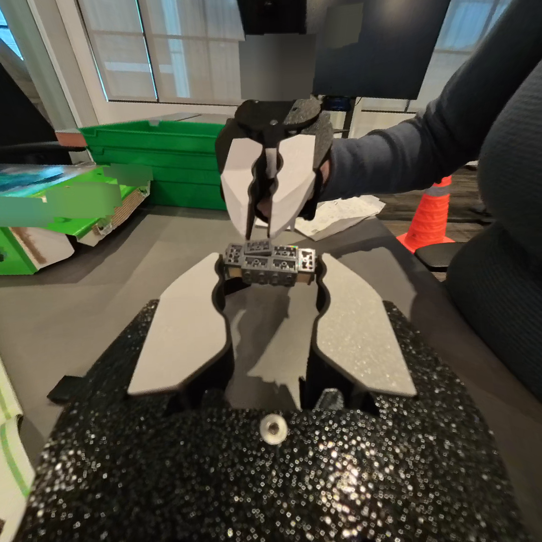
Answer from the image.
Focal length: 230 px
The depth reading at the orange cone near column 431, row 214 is 1462mm.
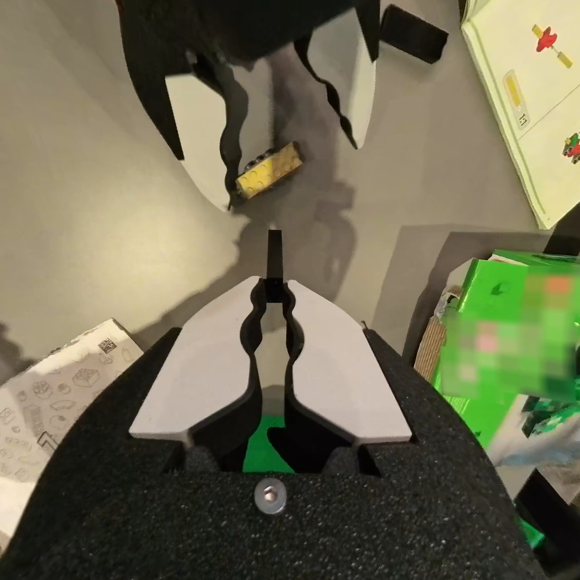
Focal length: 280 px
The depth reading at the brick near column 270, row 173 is 209mm.
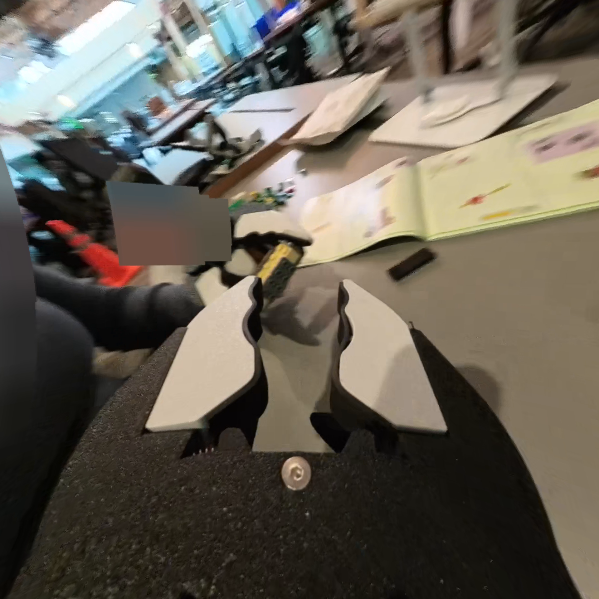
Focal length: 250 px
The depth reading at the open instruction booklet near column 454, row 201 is 301mm.
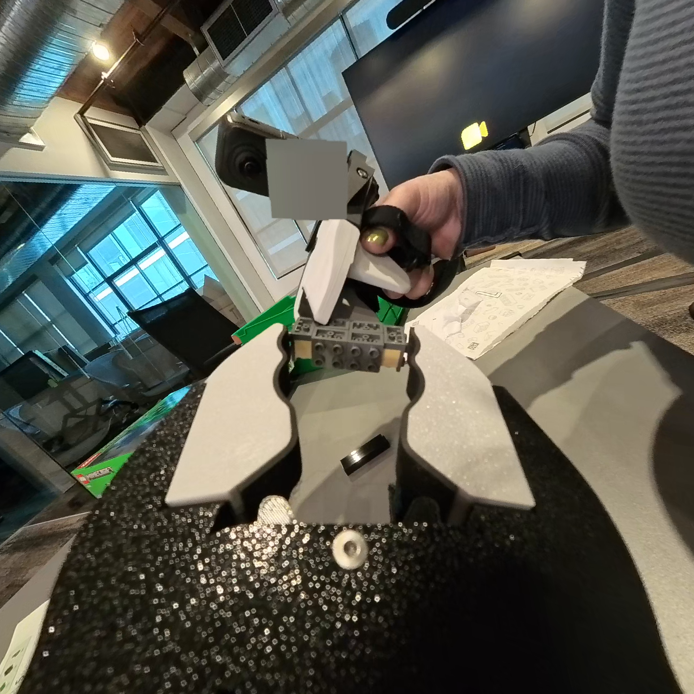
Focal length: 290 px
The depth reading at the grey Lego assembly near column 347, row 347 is 128mm.
